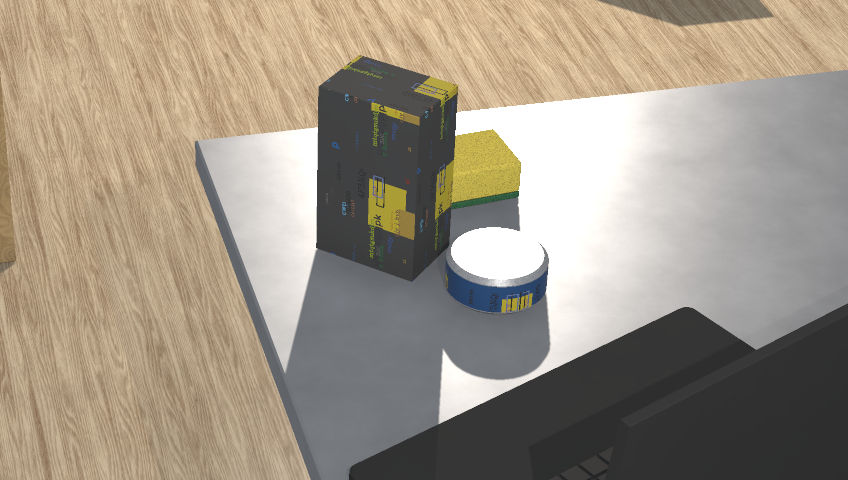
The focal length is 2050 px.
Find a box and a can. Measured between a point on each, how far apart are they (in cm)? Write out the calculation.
Box: pixel (385, 166), depth: about 165.9 cm
Can: pixel (496, 270), depth: about 166.3 cm
Difference in the image plane: about 12.3 cm
Depth difference = 166.3 - 165.9 = 0.4 cm
Straight-line distance = sqrt(difference in the image plane^2 + depth difference^2) = sqrt(12.3^2 + 0.4^2) = 12.3 cm
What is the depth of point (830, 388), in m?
1.35
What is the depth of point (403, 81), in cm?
166.6
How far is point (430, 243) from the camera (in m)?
1.71
